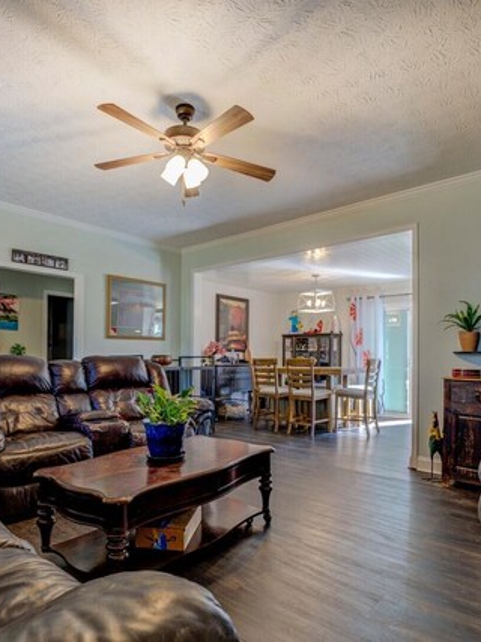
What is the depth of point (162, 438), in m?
2.271
